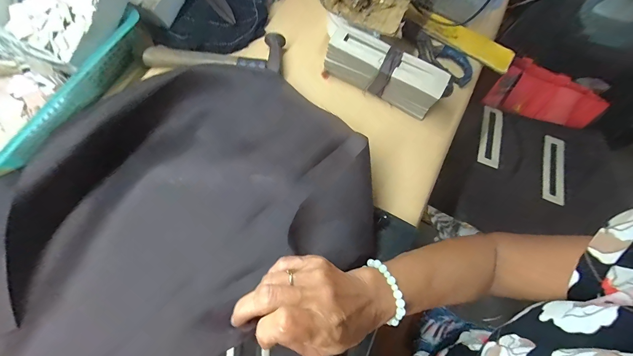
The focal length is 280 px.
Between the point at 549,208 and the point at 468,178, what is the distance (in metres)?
0.154

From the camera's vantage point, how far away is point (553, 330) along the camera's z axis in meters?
0.213

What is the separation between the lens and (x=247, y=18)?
0.412m

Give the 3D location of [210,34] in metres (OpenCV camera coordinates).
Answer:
(-0.154, -0.208, 0.401)

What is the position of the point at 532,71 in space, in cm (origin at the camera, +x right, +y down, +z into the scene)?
(50.3, -24.8, 64.3)

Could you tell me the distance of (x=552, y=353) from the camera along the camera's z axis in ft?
0.631

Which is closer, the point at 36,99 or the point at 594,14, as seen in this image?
the point at 36,99

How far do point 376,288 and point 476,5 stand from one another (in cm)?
41.1

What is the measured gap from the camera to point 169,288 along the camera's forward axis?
26.9cm

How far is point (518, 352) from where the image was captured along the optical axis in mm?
215

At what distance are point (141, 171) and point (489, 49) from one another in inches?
20.14

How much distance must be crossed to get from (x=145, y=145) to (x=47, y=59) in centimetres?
17.1

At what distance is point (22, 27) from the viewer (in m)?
0.331

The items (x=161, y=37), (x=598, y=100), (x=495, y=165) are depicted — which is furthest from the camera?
(x=598, y=100)

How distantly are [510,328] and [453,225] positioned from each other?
34.5cm

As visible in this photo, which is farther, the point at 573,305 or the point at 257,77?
the point at 257,77

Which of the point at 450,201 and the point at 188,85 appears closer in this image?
the point at 188,85

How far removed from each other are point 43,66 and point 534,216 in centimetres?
81.4

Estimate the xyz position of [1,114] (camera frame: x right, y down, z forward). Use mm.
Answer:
(-367, -73, 322)

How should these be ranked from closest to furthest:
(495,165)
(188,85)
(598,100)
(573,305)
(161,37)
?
(573,305) < (188,85) < (161,37) < (495,165) < (598,100)

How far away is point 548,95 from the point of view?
65.5cm

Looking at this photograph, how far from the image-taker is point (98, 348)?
25.4cm

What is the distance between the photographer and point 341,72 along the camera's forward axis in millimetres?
388
